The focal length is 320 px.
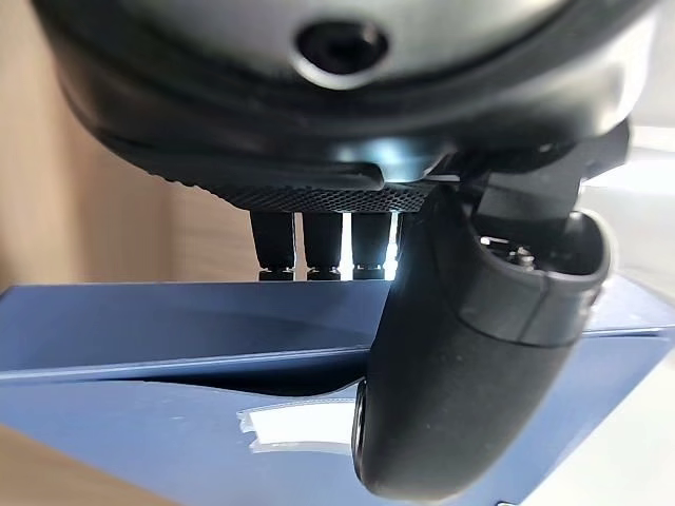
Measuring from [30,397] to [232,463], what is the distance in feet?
0.23

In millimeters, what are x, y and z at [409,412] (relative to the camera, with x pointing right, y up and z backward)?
(13, -34, -73)

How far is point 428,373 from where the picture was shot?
6.8 cm

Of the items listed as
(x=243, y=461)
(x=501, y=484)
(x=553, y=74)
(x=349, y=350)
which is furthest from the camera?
(x=501, y=484)

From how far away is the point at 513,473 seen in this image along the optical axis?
16.7 centimetres

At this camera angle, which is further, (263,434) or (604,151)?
(263,434)

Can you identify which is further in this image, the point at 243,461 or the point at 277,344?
the point at 243,461

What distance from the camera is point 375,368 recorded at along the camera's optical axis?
0.08 meters

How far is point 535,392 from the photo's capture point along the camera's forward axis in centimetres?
6.6

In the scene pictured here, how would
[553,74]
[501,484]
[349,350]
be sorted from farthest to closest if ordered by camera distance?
[501,484]
[349,350]
[553,74]

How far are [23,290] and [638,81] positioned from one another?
0.17 metres

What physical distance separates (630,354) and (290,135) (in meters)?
0.13

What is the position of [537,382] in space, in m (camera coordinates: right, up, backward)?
(0.037, -0.024, -0.064)

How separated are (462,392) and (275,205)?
0.07 metres

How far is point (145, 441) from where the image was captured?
4.46 inches

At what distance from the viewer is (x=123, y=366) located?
9.3 cm

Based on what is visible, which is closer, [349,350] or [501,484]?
[349,350]

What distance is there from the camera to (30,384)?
91mm

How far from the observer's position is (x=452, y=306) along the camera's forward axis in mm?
61

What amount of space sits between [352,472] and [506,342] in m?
0.11

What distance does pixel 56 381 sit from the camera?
0.303 ft

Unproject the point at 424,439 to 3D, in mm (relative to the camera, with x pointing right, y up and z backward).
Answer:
(17, -41, -75)

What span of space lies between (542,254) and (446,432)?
0.145 feet
